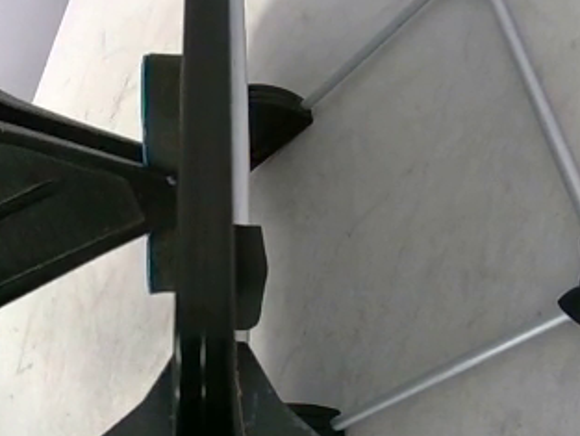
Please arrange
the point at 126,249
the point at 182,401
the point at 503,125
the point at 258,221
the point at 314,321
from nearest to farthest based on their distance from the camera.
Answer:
the point at 182,401
the point at 503,125
the point at 314,321
the point at 258,221
the point at 126,249

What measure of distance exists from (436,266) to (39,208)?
0.412 feet

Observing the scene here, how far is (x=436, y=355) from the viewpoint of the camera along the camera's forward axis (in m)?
0.225

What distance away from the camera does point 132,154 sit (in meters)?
0.222

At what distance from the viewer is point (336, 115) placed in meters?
0.314

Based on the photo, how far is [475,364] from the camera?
0.700ft

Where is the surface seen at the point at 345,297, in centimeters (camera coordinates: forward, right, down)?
(26.8, 2.0, 3.0)

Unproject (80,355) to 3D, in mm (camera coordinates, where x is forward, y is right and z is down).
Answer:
(444, -133, 87)

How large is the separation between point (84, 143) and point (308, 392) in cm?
12.0

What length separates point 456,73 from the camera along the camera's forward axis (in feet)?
0.865

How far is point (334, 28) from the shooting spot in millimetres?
340

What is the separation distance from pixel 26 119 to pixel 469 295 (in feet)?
0.476

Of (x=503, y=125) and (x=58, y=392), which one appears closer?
(x=503, y=125)

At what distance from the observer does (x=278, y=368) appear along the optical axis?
11.14 inches

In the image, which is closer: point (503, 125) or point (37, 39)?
point (503, 125)

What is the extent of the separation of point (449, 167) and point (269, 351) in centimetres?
10.2

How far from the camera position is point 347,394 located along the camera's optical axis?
24.9 centimetres

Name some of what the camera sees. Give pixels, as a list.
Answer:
- wire stand [549, 121]
